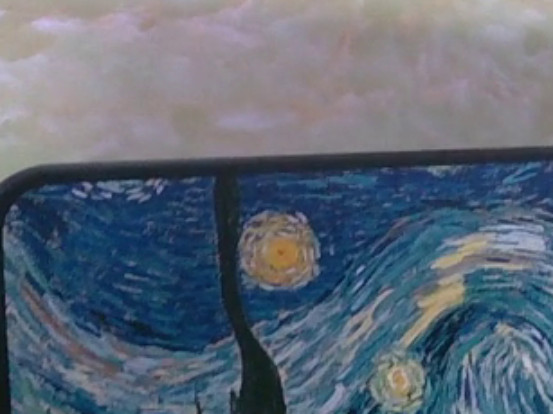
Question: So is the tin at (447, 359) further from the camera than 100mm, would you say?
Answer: yes

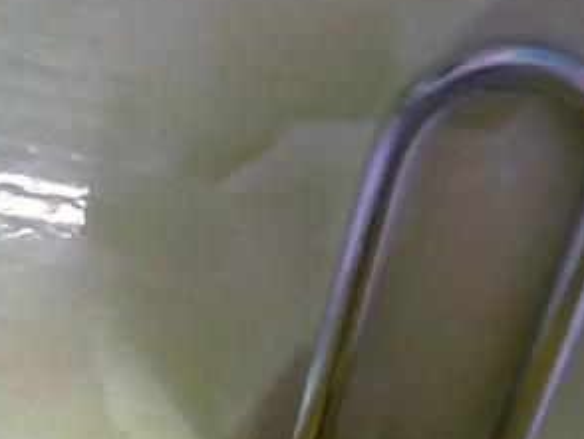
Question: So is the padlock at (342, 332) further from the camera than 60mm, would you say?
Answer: yes

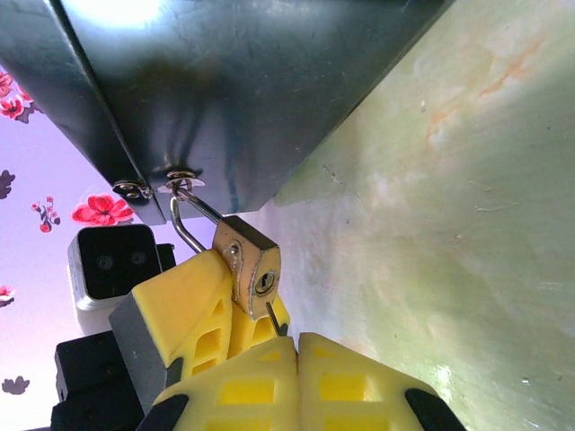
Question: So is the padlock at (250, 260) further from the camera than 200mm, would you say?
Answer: no

